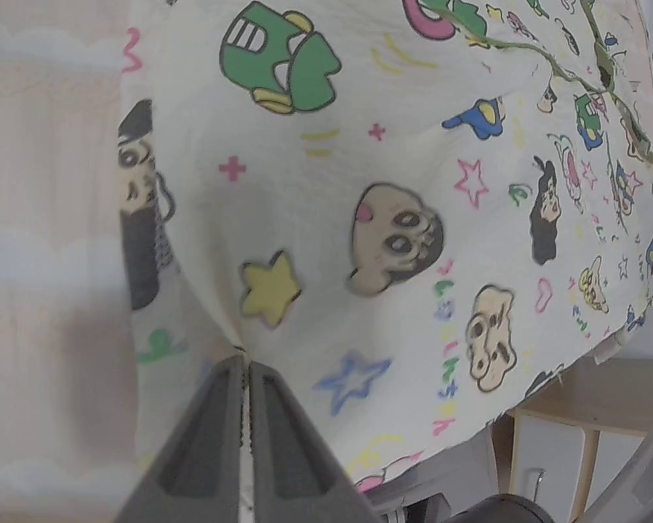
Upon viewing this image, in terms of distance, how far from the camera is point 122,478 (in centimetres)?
9.4

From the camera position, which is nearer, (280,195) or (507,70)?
(280,195)

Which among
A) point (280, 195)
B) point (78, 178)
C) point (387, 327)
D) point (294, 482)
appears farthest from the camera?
point (387, 327)

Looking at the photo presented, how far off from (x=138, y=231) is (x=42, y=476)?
93 millimetres

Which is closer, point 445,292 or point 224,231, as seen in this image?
point 224,231

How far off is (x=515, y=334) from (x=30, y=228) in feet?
0.736

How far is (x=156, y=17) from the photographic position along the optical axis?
0.288 ft

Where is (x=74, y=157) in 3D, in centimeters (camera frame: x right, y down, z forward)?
(-7.6, -2.9, 8.1)

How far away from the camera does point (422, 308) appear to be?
144 millimetres

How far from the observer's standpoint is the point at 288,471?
0.062 meters

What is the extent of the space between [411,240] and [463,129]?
0.068 m

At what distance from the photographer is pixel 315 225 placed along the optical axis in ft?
0.384

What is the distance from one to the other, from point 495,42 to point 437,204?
11.5cm

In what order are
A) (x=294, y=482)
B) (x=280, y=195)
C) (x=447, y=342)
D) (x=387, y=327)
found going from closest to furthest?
(x=294, y=482)
(x=280, y=195)
(x=387, y=327)
(x=447, y=342)

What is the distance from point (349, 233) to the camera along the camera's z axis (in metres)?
0.124

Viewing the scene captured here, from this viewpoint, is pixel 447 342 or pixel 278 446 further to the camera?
pixel 447 342

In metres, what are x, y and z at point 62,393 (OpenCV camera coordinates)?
(-0.076, 0.044, 0.082)

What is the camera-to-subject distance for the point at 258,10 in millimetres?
103

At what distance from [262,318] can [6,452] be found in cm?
9.8

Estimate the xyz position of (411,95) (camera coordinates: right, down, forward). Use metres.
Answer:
(0.040, -0.070, 0.138)

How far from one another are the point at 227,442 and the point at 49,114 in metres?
0.107

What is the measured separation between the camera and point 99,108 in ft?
0.276

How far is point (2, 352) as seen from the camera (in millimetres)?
72
